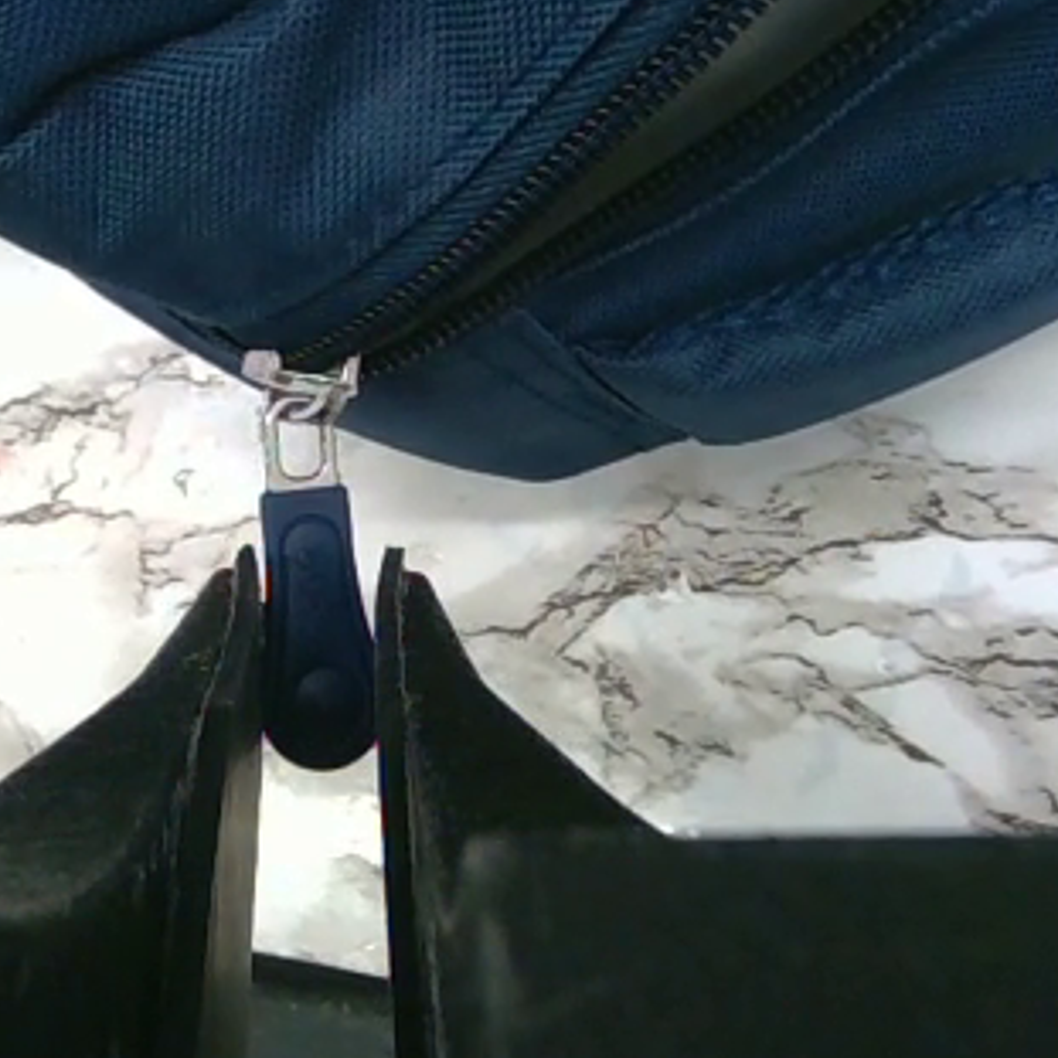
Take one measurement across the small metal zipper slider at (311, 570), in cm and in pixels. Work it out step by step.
Real size ~ 4.1 cm
Opposite edges: (302, 377), (322, 767)
Size in pixels = sqrt((322 - 302)**2 + (767 - 377)**2) = 391 px
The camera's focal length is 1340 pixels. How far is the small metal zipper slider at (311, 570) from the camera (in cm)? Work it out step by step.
Distance = focal length * real size / size in pixels = 1340 * 4.1 / 391 = 14.1 cm
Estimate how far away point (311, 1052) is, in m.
0.243
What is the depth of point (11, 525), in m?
0.276
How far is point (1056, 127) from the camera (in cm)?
13.9
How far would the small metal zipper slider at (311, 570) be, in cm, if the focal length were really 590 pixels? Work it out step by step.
Distance = focal length * real size / size in pixels = 590 * 4.1 / 391 = 6.2 cm
